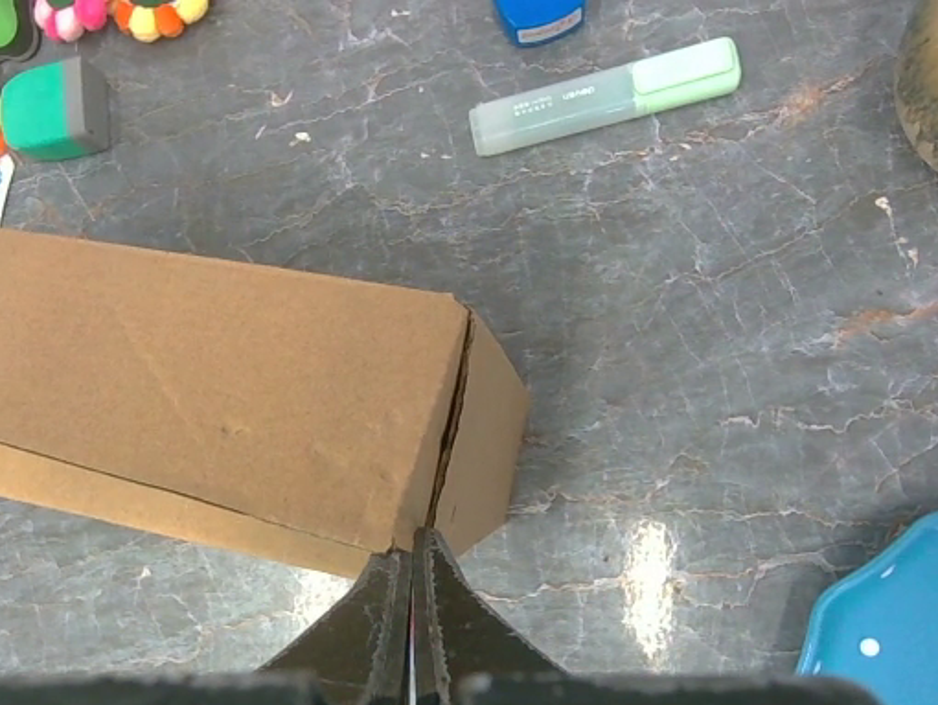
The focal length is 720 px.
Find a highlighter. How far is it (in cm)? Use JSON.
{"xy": [703, 72], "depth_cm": 30.4}
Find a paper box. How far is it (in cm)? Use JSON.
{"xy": [285, 415], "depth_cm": 15.5}
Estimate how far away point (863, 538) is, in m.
0.297
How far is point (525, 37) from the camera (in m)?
0.327
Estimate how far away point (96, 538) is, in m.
0.372
